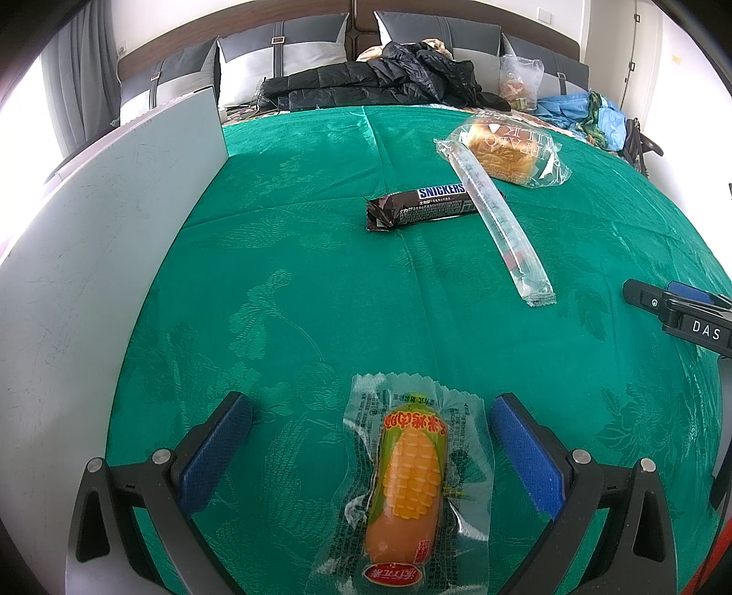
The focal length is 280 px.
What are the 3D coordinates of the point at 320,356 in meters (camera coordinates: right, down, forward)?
(-0.022, 0.019, 0.123)

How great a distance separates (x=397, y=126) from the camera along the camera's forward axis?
31.7cm

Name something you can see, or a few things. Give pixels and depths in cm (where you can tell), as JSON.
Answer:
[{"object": "corn sausage packet", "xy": [412, 485], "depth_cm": 7.4}, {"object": "bagged bread", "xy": [503, 154], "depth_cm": 20.6}, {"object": "white board", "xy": [101, 220]}, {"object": "green cloth", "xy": [298, 284], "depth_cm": 14.8}, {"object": "long clear tube packet", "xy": [499, 220]}]

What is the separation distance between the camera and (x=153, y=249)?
148mm

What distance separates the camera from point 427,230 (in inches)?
6.98

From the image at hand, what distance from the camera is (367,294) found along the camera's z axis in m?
0.144

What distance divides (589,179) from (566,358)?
0.335m

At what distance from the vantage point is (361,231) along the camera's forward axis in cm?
17.5

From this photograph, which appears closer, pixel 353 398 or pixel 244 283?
pixel 353 398

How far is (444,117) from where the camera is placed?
0.366 m

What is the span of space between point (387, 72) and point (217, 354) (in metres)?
0.974

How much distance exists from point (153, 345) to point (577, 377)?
230 millimetres

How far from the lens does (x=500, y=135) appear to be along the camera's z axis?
0.651 feet

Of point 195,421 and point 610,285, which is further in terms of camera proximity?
point 610,285

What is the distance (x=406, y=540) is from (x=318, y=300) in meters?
0.115

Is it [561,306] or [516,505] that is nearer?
[516,505]

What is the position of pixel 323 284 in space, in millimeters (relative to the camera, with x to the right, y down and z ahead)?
(-25, -15, 148)

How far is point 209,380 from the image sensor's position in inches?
4.48
